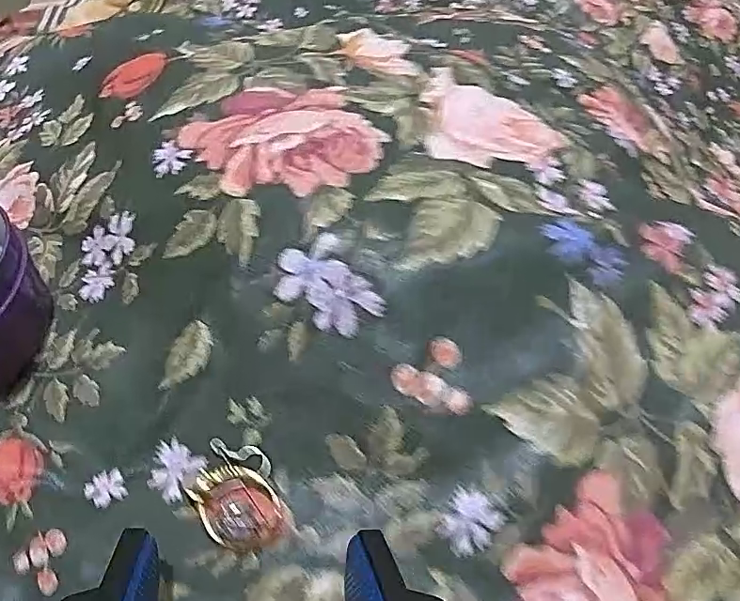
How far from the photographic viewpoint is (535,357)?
14.4 cm

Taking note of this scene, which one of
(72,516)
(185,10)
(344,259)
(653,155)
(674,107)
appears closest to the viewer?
(72,516)

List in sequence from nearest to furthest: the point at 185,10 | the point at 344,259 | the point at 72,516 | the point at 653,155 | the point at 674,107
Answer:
the point at 72,516 → the point at 344,259 → the point at 653,155 → the point at 185,10 → the point at 674,107

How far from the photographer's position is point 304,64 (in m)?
0.203

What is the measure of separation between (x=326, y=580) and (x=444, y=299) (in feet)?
0.243

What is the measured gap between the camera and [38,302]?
147mm

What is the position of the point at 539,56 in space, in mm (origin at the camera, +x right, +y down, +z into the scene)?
(103, -143, 308)

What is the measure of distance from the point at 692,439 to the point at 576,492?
3.8 centimetres

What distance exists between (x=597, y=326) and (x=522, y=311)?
22 mm

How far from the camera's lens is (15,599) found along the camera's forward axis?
10.3cm

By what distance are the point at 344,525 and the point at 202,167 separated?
11.0cm

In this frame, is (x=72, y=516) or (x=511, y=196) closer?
(x=72, y=516)

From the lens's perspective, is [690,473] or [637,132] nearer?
[690,473]

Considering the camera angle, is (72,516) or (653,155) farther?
(653,155)

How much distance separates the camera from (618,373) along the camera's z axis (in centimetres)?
14.4

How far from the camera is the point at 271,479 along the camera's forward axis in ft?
0.439

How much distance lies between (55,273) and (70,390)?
45 millimetres

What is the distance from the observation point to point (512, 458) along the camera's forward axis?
136 millimetres

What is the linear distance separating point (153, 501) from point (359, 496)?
5.0 centimetres

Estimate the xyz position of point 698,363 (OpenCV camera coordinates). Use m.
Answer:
(0.094, 0.013, 0.145)

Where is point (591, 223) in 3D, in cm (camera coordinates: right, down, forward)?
(6.5, -2.4, 16.1)

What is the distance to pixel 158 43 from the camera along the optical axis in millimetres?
224

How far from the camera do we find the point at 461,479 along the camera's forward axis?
0.439 ft
